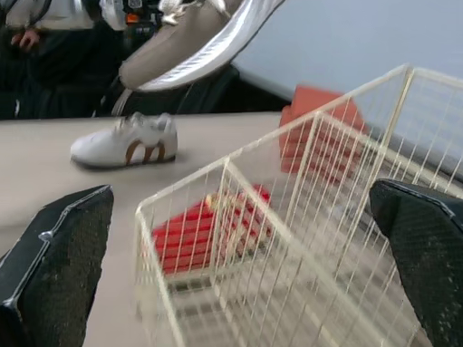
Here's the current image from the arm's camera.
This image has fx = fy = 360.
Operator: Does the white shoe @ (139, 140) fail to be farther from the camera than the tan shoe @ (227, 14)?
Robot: no
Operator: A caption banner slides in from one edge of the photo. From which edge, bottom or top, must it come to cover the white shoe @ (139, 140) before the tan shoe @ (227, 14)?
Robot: bottom
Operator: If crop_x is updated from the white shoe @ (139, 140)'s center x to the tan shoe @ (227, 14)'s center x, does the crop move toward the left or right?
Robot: right
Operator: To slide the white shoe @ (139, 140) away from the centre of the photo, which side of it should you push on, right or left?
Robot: right
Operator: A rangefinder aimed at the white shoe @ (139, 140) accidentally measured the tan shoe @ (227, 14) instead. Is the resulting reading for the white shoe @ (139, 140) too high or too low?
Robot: too low
